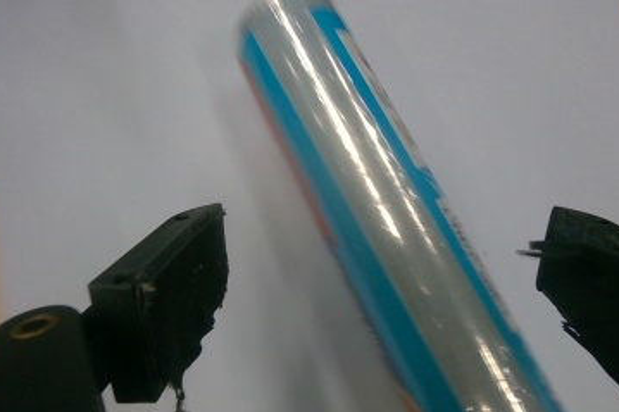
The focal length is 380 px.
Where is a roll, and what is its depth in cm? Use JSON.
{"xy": [385, 214], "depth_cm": 15.1}
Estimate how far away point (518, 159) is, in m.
0.251
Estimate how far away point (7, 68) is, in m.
0.188
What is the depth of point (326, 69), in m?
0.164
